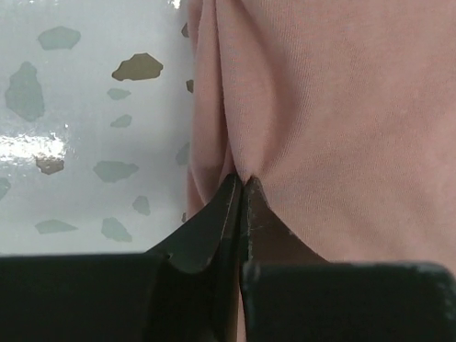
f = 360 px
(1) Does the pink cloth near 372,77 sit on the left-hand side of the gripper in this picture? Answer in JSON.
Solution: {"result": false}
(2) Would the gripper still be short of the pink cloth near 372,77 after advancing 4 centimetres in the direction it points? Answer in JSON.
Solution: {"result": false}
